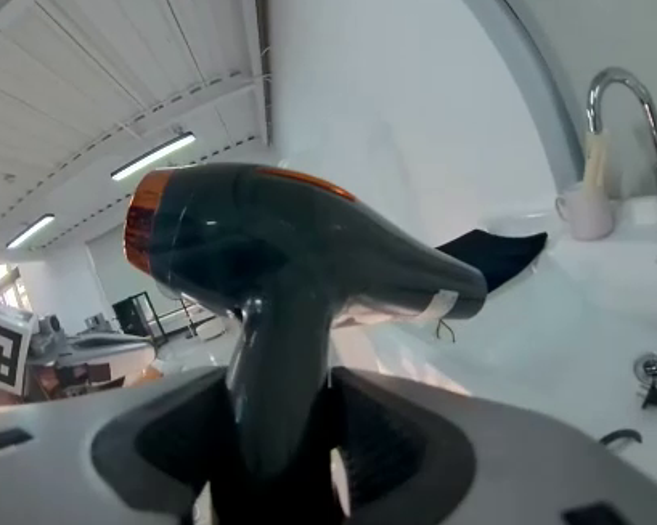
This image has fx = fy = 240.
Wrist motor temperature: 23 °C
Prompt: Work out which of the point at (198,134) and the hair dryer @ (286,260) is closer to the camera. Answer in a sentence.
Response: I'd say the hair dryer @ (286,260).

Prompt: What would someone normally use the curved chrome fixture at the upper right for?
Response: Running water into the sink

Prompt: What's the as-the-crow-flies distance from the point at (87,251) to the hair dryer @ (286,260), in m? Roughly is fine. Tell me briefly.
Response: roughly 5.2 m

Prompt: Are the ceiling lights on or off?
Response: On

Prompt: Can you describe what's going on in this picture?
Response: A gripper is holding a dark hair dryer with orange accents next to a white sink. A mug and a curved chrome faucet are on the right, and a bright room with ceiling lights and assorted items stretches away on the left.

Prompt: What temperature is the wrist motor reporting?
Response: 23 °C

